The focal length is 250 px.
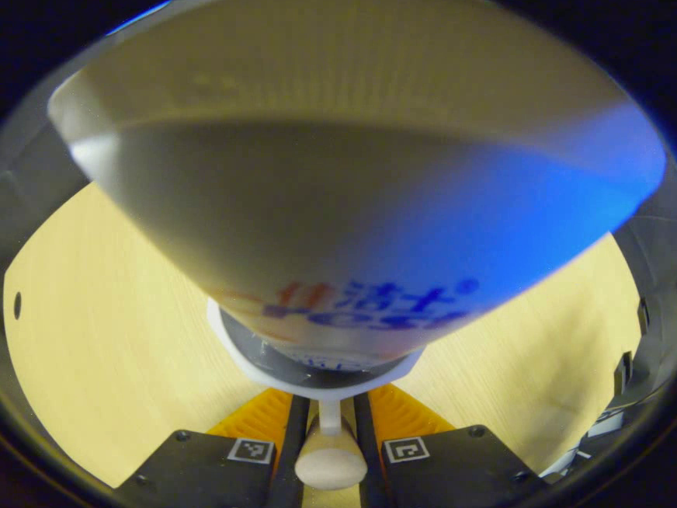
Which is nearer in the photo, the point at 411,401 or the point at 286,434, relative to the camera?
the point at 286,434

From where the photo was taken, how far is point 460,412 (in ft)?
0.457

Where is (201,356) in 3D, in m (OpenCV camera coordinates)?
(-0.103, 0.087, 0.152)

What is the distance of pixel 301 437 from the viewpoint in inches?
2.68

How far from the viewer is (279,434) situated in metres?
0.069

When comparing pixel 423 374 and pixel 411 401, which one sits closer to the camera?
pixel 411 401

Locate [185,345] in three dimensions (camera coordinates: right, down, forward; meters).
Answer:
(-0.118, 0.079, 0.154)

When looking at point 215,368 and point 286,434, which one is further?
point 215,368

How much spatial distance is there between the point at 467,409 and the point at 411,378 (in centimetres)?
6.4

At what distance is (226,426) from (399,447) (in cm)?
6.7

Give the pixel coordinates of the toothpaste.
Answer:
(370, 239)

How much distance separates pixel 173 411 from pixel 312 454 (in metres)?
0.159

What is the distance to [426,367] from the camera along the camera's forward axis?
0.157 metres

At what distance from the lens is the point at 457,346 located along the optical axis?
16.4cm

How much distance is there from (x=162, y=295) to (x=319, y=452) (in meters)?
0.189

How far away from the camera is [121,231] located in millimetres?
195

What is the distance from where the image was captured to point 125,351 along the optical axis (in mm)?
141

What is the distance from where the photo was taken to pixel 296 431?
7.1 centimetres
